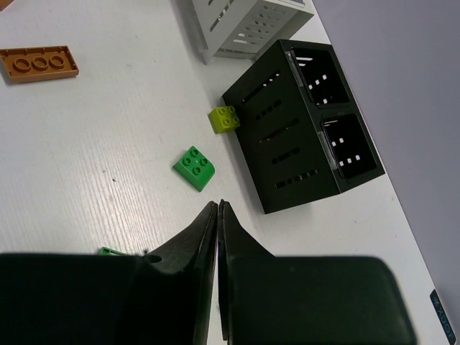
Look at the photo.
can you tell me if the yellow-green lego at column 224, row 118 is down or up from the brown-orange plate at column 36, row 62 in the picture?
Down
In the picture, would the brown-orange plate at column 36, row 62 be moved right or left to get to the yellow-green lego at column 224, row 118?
Right
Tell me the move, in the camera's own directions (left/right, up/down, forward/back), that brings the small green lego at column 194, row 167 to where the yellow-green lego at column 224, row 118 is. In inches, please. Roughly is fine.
1 in to the right, 3 in up, 2 in forward
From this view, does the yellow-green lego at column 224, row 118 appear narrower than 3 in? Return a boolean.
True
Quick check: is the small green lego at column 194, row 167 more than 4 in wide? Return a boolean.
False
